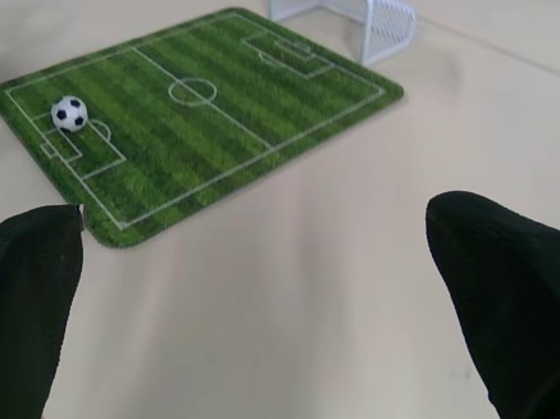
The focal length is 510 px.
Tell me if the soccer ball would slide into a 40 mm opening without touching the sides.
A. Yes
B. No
A.
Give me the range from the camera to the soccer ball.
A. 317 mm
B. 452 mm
A.
